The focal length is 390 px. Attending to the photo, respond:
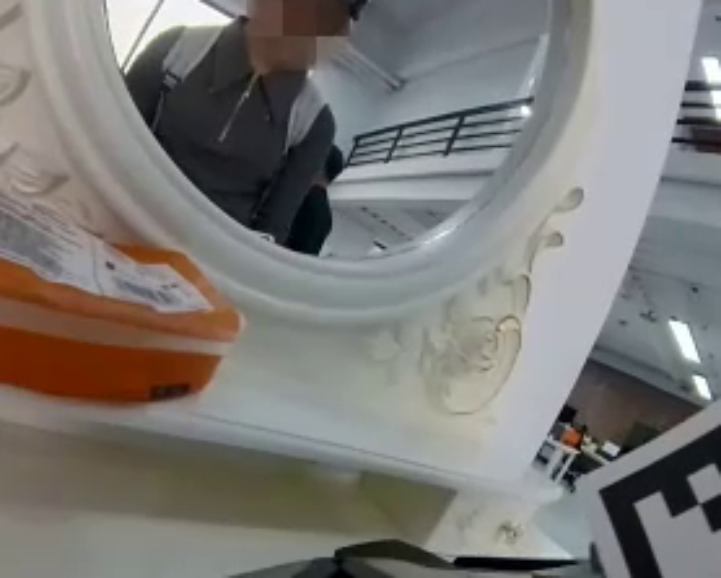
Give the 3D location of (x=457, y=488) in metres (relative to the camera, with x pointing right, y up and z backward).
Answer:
(0.084, -0.164, -0.293)

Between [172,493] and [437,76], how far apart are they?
564.1cm

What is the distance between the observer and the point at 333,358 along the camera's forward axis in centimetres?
33.6

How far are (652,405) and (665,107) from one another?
182.60 inches

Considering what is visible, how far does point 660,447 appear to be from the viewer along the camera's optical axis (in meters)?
0.091

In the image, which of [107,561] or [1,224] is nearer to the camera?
[1,224]

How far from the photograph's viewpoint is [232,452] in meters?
0.296

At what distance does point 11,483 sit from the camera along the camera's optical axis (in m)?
0.156

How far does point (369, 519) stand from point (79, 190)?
348 millimetres

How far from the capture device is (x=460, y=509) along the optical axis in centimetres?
29.5

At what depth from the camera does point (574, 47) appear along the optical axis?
16.66 inches

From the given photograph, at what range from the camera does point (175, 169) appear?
23.8cm

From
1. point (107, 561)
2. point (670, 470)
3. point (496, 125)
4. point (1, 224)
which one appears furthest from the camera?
point (496, 125)

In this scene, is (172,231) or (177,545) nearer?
(177,545)

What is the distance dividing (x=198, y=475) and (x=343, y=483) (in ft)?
0.514

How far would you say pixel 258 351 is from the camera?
0.984 ft

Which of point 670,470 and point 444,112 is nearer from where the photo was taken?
point 670,470

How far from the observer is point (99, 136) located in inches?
8.18

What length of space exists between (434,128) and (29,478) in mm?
5320

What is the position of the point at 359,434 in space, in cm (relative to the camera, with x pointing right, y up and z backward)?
(-0.1, -10.4, -26.6)

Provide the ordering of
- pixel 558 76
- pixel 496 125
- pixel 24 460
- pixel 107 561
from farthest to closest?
pixel 496 125 > pixel 558 76 > pixel 24 460 > pixel 107 561

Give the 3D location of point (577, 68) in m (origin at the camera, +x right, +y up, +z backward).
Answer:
(0.250, 0.267, -0.419)

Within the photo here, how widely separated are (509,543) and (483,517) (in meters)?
0.051
